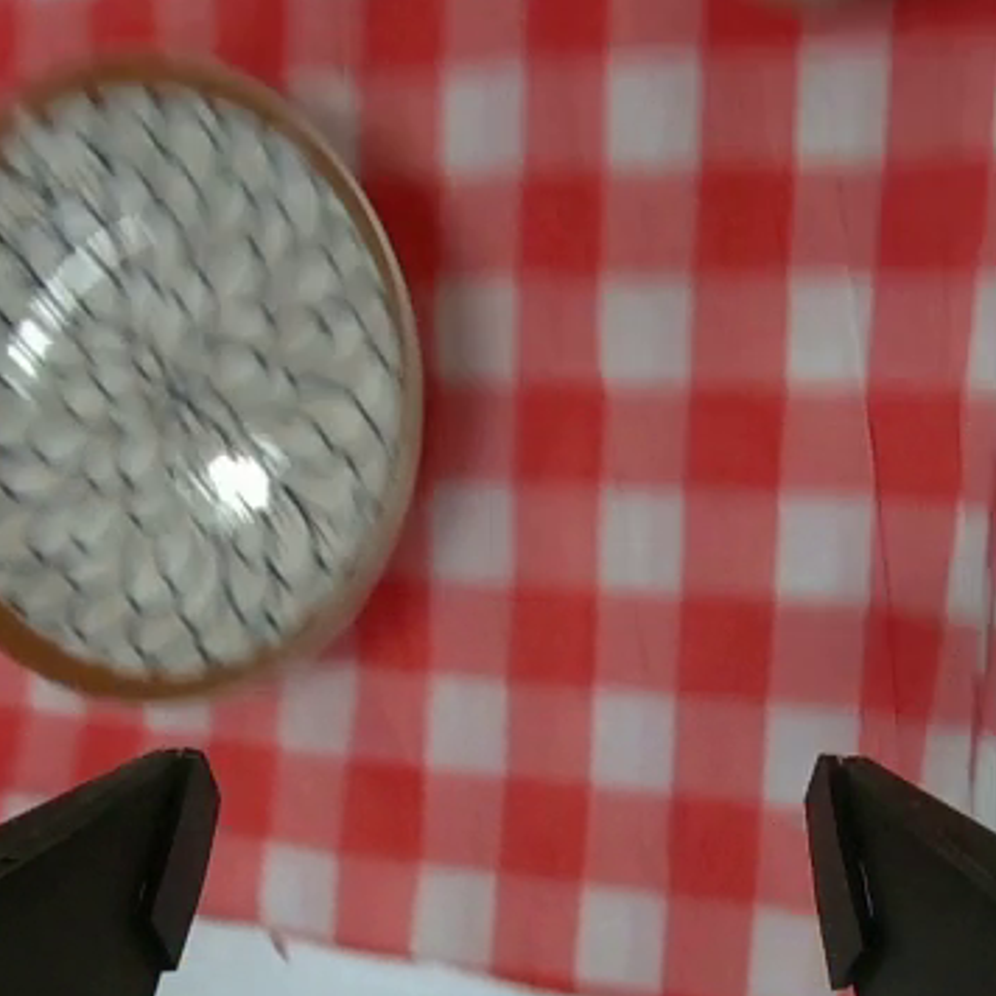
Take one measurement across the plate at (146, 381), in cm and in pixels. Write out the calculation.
Physical size: about 20.3 cm
Opposite edges: (151, 60), (151, 700)
Apparent size = 700 - 60 = 640 px
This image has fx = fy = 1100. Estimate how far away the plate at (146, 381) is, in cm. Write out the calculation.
Depth = focal length * physical size / apparent size = 1100 * 20.3 / 640 = 34.9 cm
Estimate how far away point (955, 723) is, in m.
0.324
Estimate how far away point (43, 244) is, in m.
0.380
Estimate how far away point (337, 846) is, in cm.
37.7
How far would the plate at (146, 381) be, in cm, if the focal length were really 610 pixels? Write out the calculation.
Depth = focal length * physical size / apparent size = 610 * 20.3 / 640 = 19.3 cm
